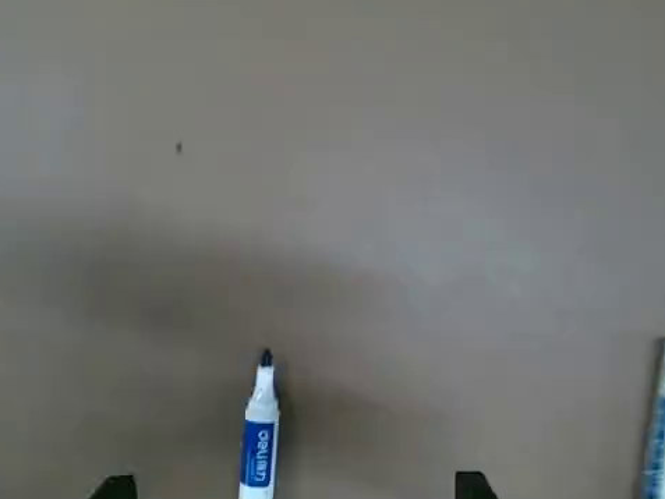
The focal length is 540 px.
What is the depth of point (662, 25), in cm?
23.1
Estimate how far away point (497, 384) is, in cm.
23.7
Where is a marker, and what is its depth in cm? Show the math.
Location: (255, 496)
Opposite edges: (240, 484), (275, 487)
Apparent size = √((275 − 240)² + (487 − 484)²) = 35 px
True size ≈ 1.5 cm
Depth = focal length × true size ÷ apparent size = 540 × 1.5 ÷ 35 = 23.1 cm
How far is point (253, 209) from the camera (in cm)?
23.7
